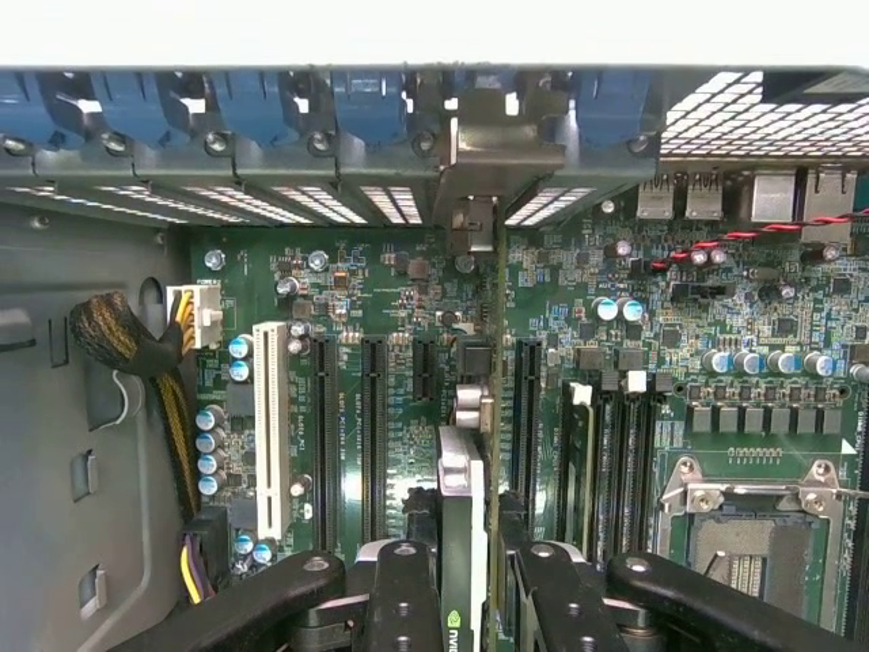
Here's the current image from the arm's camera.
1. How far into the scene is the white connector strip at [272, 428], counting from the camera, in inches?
Depth: 8.3 inches.
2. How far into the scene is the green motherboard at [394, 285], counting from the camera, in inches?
Depth: 8.5 inches.
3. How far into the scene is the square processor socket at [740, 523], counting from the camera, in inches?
Depth: 8.7 inches.
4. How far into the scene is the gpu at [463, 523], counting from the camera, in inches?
Depth: 5.1 inches.
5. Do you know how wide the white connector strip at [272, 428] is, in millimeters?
13 millimeters or so.
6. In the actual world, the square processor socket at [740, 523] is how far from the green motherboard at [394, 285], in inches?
Roughly 6.8 inches in a straight line.
